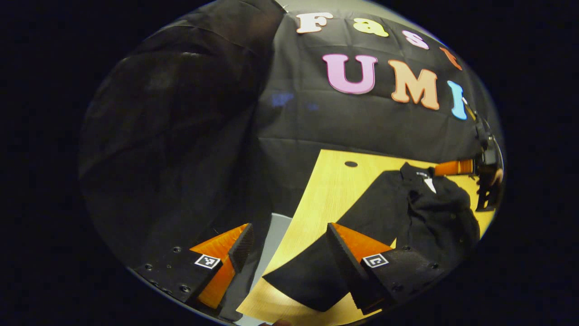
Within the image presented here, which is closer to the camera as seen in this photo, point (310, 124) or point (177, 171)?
point (177, 171)

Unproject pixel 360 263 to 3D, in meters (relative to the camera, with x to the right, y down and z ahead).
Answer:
(0.046, 0.073, 0.063)

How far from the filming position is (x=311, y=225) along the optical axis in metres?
0.248

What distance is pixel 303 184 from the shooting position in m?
0.983

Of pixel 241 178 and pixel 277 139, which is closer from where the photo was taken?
pixel 241 178

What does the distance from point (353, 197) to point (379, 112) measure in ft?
1.939

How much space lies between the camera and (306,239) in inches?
8.55

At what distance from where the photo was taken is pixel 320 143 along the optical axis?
0.799m

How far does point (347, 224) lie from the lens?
24.3cm

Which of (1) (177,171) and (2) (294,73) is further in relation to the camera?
(2) (294,73)

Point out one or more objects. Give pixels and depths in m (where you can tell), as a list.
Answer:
- garment (434, 213)
- table (325, 189): 0.356 m
- grey floor (276, 235)

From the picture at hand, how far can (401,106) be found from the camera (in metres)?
0.532

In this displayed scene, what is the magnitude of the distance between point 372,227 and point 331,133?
2.062 ft

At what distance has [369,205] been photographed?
28.6 cm

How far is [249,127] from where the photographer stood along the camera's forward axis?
696 mm

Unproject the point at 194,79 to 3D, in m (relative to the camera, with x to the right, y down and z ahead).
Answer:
(-0.276, -0.280, 0.274)

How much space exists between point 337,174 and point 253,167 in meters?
0.512

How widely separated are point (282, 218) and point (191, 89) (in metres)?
1.234
